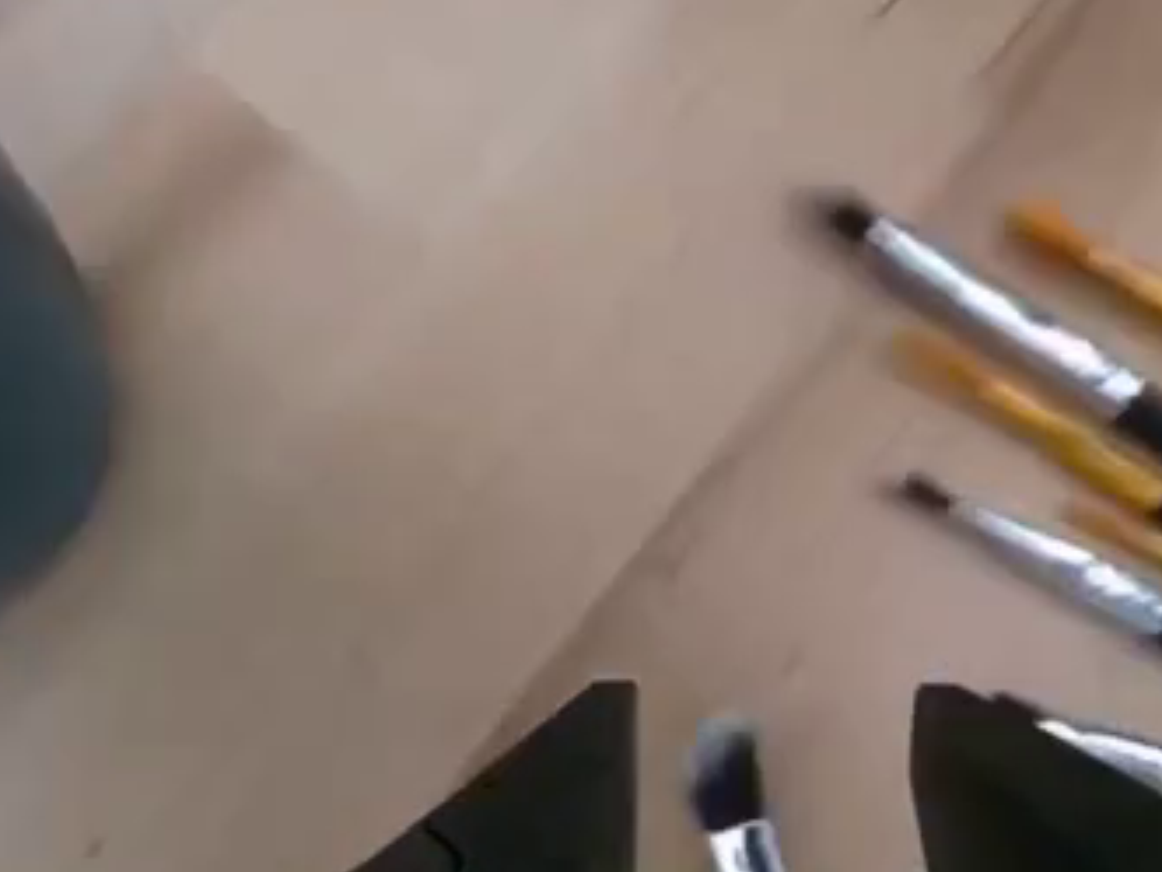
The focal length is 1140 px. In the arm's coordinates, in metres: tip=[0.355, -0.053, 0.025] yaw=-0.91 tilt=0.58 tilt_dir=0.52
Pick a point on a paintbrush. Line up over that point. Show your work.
Paintbrush: at (726, 758)
Where the gripper would land: (737, 758)
Gap right in the picture: about -0.001 m
Gap up in the picture: about 0.000 m
Picture right, in the arm's axes = (cos(yaw), sin(yaw)) = (cos(-0.91), sin(-0.91)) = (0.614, -0.790)
Picture up, in the arm's axes = (-sin(yaw), cos(yaw)) = (0.790, 0.614)
Move = gap right * picture right + gap up * picture up = -0.001 * (0.614, -0.790) + 0.000 * (0.790, 0.614) = (-0.001, 0.001) m
New position = tip + move = (0.355, -0.053) + (-0.001, 0.001) = (0.354, -0.052) m
Distance to move = sqrt((-0.001)^2 + 0.001^2) = 0.001 m
Lined up already (within 0.02 m)? 0.001 < 0.02, so yes
